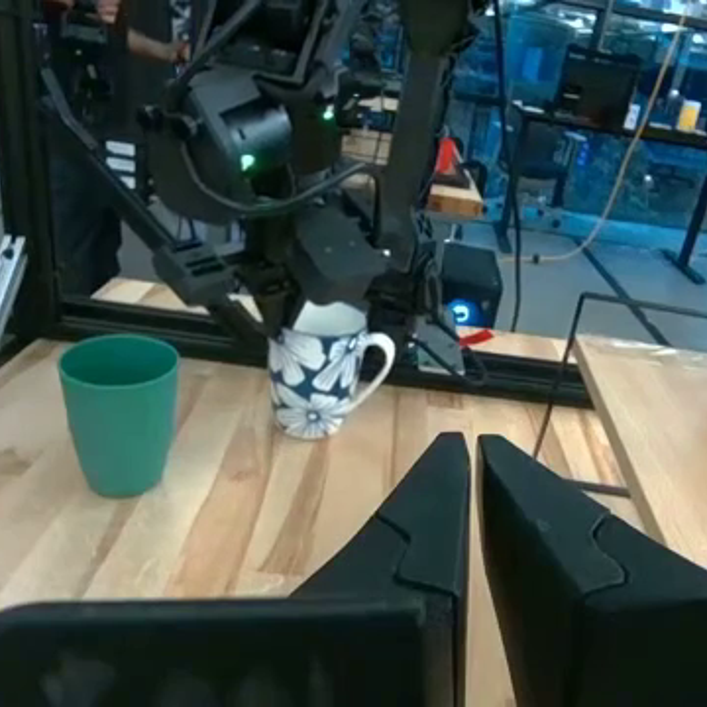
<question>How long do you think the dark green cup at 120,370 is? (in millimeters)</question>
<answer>116 mm.</answer>
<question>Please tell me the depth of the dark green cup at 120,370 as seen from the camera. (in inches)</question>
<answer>18.7 in.</answer>
